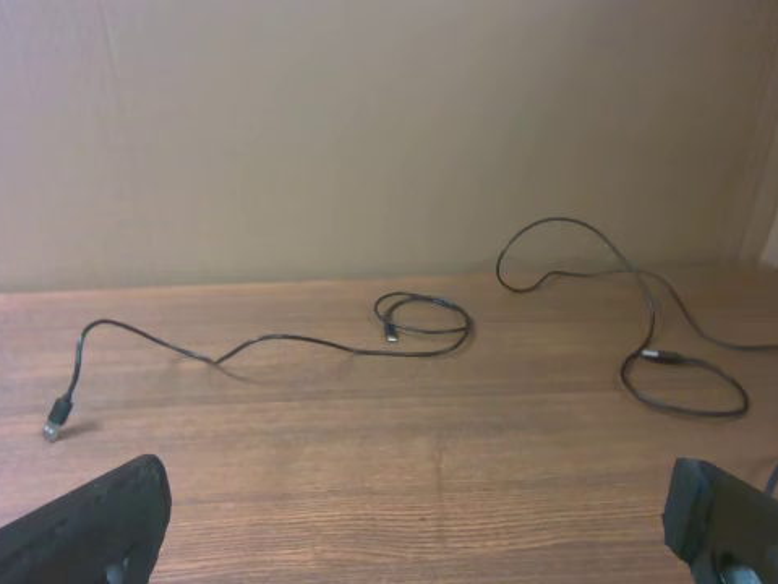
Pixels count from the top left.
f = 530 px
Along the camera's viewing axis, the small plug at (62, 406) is 381 mm out.
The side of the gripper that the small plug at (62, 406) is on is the left.
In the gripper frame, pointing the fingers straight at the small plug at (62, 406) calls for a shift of 268 mm left and 164 mm down.
